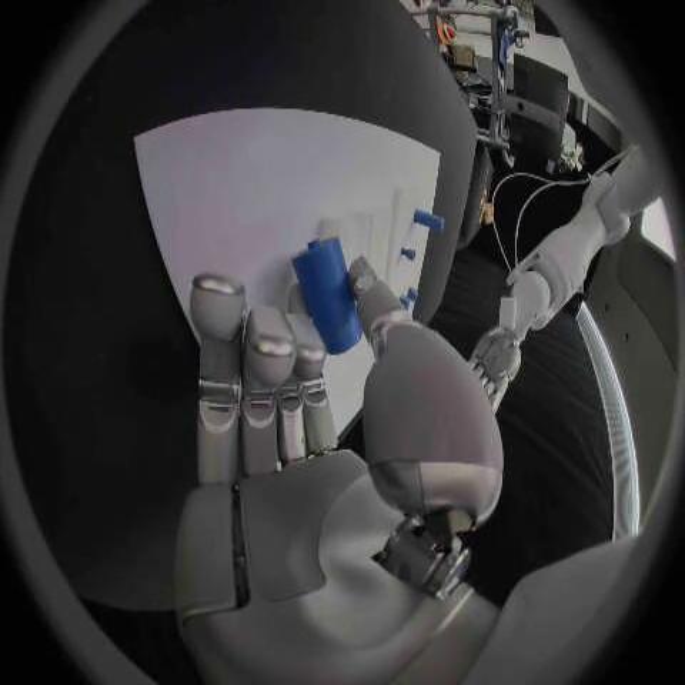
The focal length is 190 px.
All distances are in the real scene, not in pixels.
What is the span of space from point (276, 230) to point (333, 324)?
6.4 centimetres

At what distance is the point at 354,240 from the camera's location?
6.89 inches

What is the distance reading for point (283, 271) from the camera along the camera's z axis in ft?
0.440

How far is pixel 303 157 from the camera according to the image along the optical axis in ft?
0.347

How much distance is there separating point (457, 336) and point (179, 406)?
58.95 inches

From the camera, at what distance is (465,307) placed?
1.473m

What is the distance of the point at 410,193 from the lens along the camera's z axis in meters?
0.215

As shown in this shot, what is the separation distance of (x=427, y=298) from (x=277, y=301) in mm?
492

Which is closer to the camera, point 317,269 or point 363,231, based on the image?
point 317,269

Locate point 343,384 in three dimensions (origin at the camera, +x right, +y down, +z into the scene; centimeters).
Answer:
(0.9, 5.0, 27.7)

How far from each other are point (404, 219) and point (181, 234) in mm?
243

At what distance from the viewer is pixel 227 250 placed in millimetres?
98

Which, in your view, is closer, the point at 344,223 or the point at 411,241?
the point at 344,223

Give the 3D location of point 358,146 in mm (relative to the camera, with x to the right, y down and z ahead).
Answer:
(19, -134, 132)

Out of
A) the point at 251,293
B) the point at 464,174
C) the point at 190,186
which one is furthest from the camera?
the point at 464,174

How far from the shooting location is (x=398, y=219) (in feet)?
0.700

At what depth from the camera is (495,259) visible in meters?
2.257

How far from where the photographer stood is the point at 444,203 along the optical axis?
0.344 m

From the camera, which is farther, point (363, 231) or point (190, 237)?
point (363, 231)

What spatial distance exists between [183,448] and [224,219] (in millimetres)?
146

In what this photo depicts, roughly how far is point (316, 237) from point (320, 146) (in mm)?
57

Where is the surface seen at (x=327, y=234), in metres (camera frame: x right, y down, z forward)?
(-0.008, -0.071, 0.149)

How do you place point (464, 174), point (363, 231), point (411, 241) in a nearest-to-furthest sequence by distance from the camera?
1. point (363, 231)
2. point (411, 241)
3. point (464, 174)
